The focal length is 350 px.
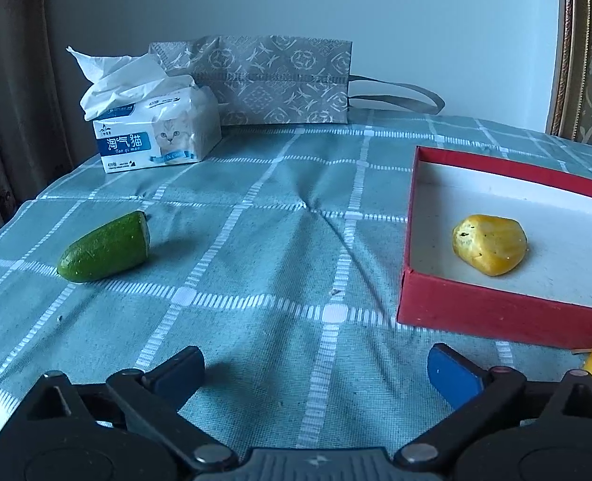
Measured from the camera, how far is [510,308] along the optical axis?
0.140 metres

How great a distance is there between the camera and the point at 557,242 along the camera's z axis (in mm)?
219

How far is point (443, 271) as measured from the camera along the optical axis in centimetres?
19.9

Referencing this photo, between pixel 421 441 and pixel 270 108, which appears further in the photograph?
pixel 270 108

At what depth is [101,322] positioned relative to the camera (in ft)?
0.595

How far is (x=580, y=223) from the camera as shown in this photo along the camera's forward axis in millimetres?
241

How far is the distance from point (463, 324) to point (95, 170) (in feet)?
1.462

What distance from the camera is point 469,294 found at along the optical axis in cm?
14.3

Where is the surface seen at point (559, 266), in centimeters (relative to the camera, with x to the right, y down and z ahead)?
(18.2, 1.5, 19.5)

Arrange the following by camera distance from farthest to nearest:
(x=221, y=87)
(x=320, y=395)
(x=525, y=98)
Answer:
(x=525, y=98) → (x=221, y=87) → (x=320, y=395)

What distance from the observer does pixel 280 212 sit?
0.269 metres

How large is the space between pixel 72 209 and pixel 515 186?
429mm

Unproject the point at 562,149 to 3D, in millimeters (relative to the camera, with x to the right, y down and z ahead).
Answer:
(429, -159, 440)

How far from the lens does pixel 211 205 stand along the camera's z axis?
11.33 inches

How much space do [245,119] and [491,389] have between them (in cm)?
44.2

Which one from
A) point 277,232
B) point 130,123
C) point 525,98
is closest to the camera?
point 277,232

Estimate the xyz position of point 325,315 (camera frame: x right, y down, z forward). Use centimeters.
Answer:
(1.5, 3.9, 17.9)

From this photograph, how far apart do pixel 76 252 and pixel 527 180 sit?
14.53 inches

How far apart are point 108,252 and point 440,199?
25.4cm

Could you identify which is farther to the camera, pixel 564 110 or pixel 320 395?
pixel 564 110

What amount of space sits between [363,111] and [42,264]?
488 mm

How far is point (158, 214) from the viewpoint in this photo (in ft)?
0.921

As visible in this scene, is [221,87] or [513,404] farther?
[221,87]
